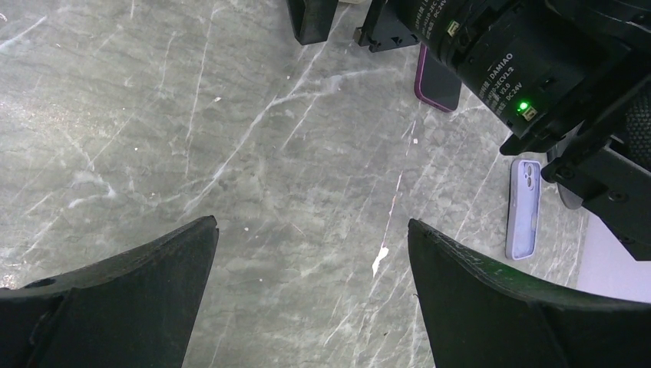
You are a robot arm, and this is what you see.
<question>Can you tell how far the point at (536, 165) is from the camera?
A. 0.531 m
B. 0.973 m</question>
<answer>A. 0.531 m</answer>
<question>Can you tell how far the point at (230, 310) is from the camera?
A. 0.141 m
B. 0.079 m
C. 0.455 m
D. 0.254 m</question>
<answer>D. 0.254 m</answer>
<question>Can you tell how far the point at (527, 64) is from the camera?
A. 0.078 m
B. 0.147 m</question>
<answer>B. 0.147 m</answer>
